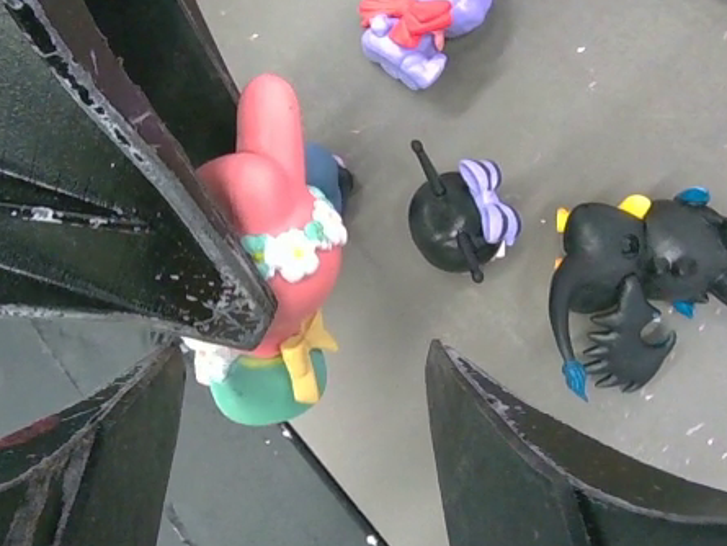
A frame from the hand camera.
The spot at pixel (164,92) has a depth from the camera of 15 cm.
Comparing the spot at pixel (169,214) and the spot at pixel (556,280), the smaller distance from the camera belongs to the spot at pixel (169,214).
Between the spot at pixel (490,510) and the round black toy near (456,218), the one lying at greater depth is the round black toy near (456,218).
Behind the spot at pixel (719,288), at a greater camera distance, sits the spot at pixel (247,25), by 7 cm.
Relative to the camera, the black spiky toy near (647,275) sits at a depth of 22 cm.
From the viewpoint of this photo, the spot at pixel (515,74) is 27 cm away.
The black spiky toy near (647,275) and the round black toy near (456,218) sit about 7 cm from each other.
